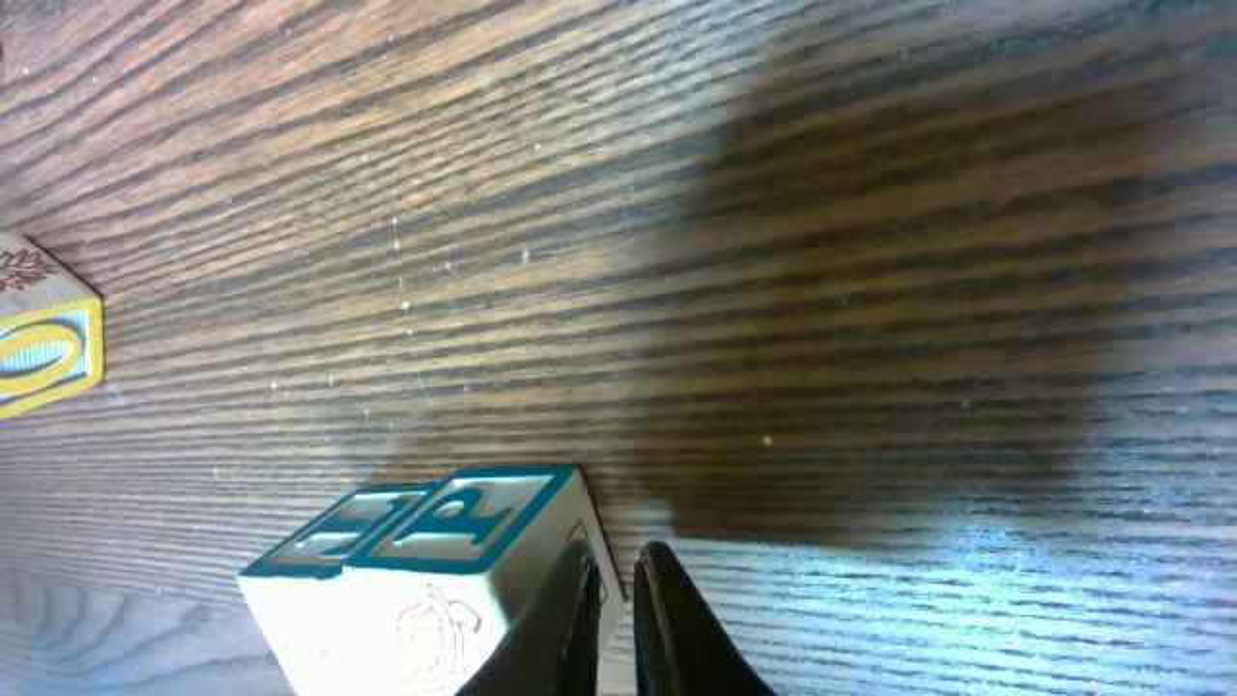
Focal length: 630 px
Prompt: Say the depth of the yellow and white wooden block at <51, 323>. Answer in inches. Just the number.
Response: 5.7

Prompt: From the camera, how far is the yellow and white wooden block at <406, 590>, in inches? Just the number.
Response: 3.6

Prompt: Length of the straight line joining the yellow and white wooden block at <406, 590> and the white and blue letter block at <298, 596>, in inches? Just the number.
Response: 1.0

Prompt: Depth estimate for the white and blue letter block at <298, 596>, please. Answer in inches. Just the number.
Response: 4.1

